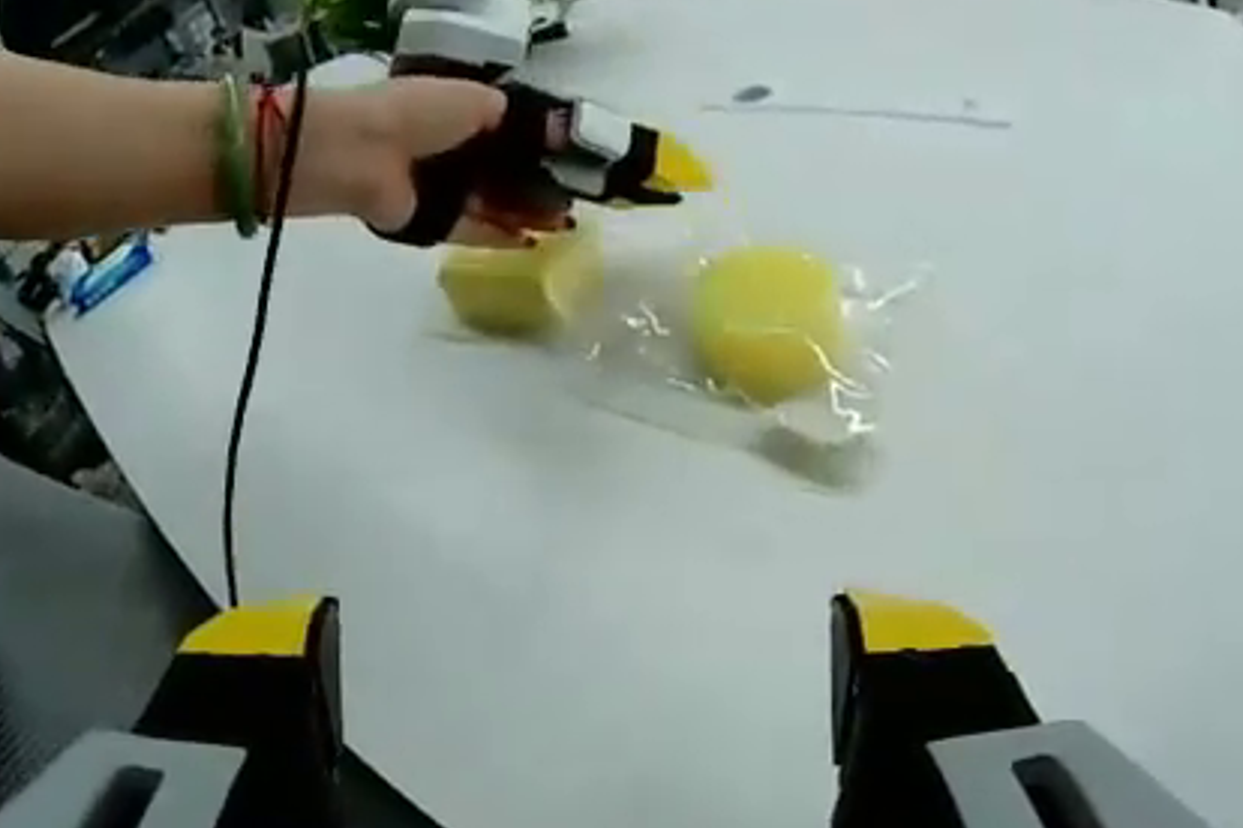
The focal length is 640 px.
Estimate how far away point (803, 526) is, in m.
0.243
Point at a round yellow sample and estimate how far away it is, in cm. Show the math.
Pixel: (770, 328)
Edge pixels: (692, 325), (842, 325)
Size in pixels = 842 − 692 = 150 px
Real size ≈ 7.3 cm
Distance = focal length × real size ÷ size in pixels = 640 × 7.3 ÷ 150 = 31.1 cm
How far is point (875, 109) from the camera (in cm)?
49.6
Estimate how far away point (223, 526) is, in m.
0.336
